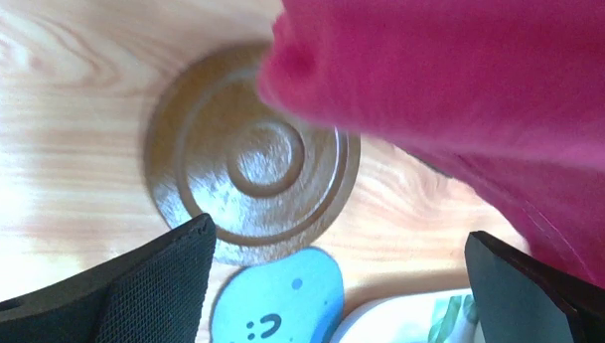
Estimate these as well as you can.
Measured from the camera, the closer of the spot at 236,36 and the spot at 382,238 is the spot at 236,36.
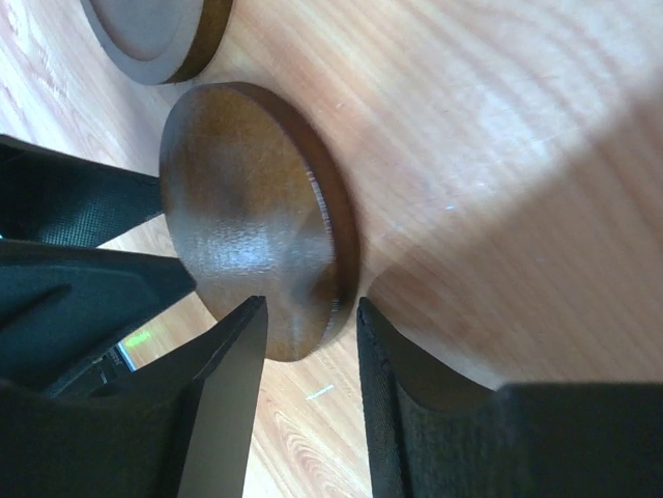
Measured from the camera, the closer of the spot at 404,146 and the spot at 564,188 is the spot at 564,188.
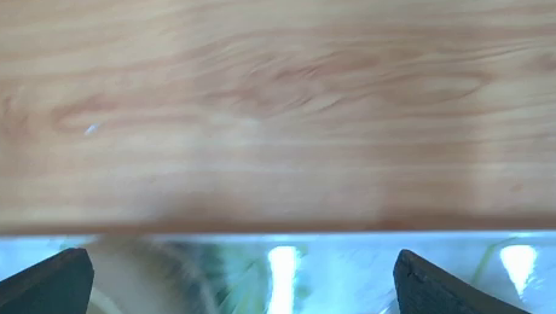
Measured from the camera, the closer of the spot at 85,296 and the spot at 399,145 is the spot at 85,296.
